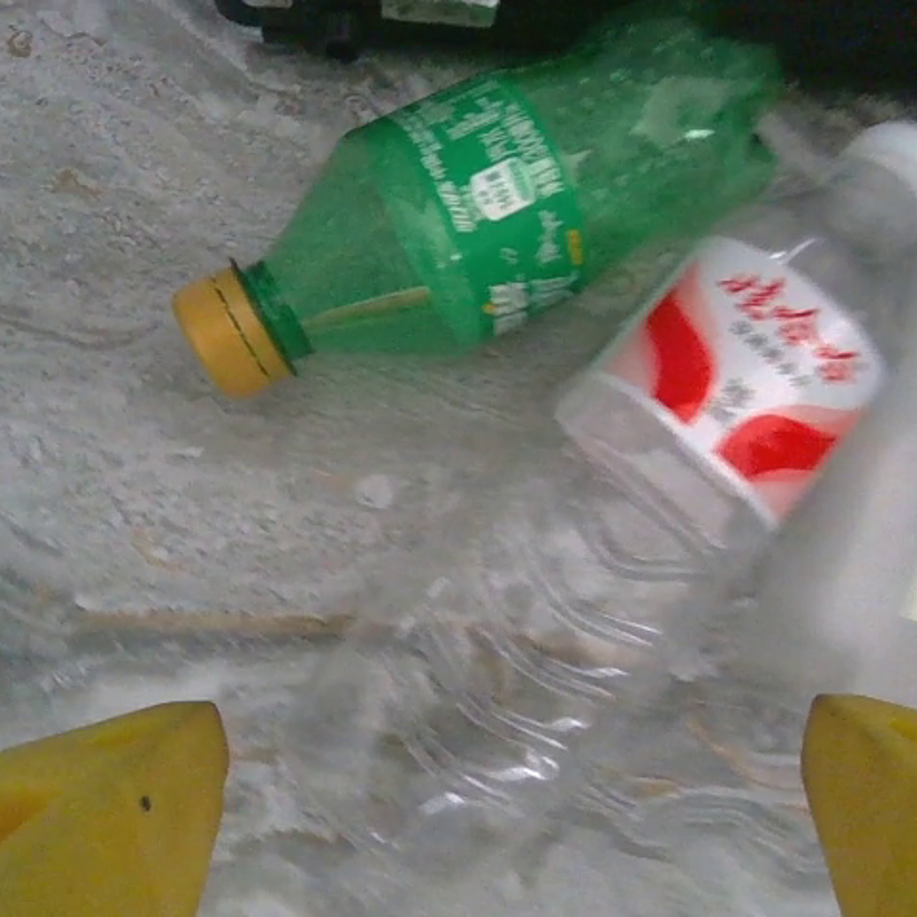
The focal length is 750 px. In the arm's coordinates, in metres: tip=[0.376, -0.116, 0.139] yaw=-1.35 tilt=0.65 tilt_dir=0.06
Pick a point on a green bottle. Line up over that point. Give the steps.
Green bottle: at (511, 191)
Spot straight below the gripper: (460, 665)
Gap right in the image ≈ 0.007 m
Gap up in the image ≈ 0.107 m
Image right, in the arm's axes = (cos(yaw), sin(yaw)) = (cos(-1.35), sin(-1.35)) = (0.219, -0.976)
Image up, in the arm's axes = (-sin(yaw), cos(yaw)) = (0.976, 0.219)
Move = gap right · image right + gap up · image up = 0.007 · (0.219, -0.976) + 0.107 · (0.976, 0.219) = (0.106, 0.017) m
Target = tip + move = (0.376, -0.116) + (0.106, 0.017) = (0.482, -0.099) m
Length of the move = √(0.106² + 0.017²) = 0.107 m
Lined up before moving (within 0.02 m)? 0.107 ≥ 0.02, so no
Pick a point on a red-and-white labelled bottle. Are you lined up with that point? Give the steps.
Red-and-white labelled bottle: at (740, 373)
Spot straight below the gripper: (460, 665)
Gap right in the image ≈ 0.058 m
Gap up in the image ≈ 0.067 m
Image right, in the arm's axes = (cos(yaw), sin(yaw)) = (cos(-1.35), sin(-1.35)) = (0.219, -0.976)
Image up, in the arm's axes = (-sin(yaw), cos(yaw)) = (0.976, 0.219)
Move = gap right · image right + gap up · image up = 0.058 · (0.219, -0.976) + 0.067 · (0.976, 0.219) = (0.078, -0.042) m
Target = tip + move = (0.376, -0.116) + (0.078, -0.042) = (0.454, -0.158) m
Length of the move = √(0.078² + (-0.042)²) = 0.089 m
Lined up (within 0.02 m)? 0.089 ≥ 0.02, so no
